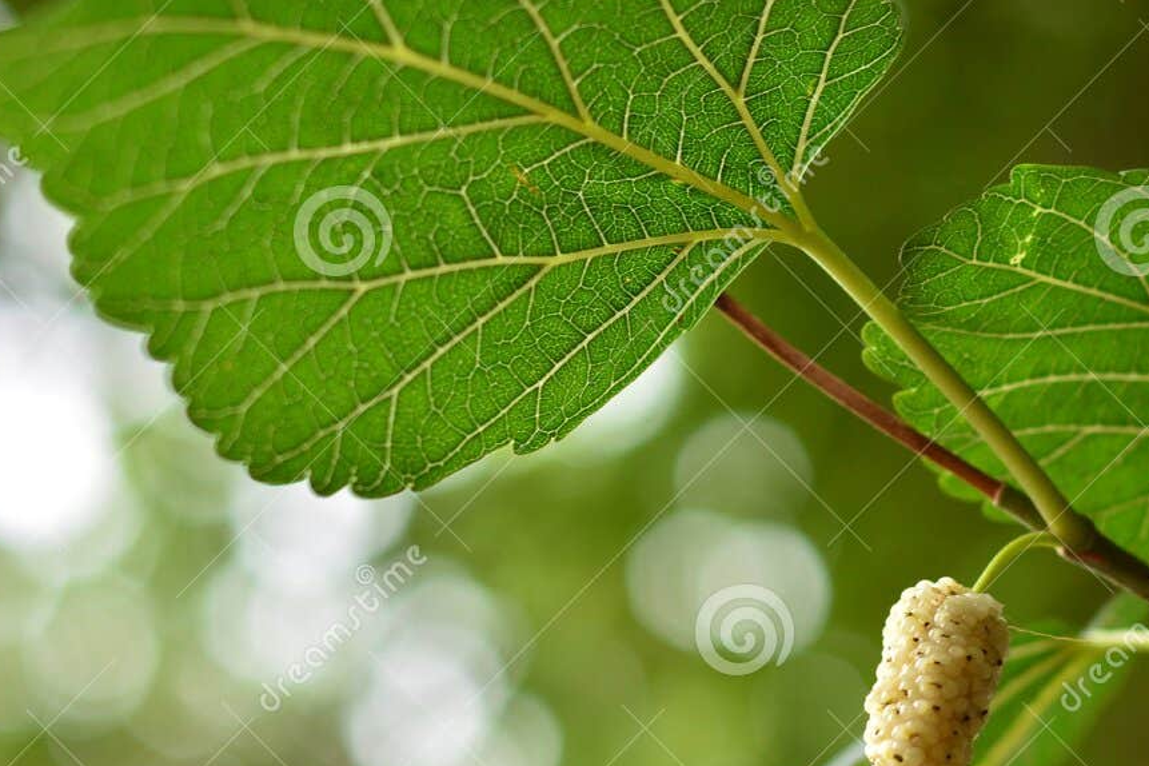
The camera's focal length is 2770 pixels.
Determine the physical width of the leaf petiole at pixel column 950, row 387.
0.2 cm.
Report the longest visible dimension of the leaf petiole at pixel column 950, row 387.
3.4 cm.
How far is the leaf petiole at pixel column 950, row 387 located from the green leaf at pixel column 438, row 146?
4.6 cm.
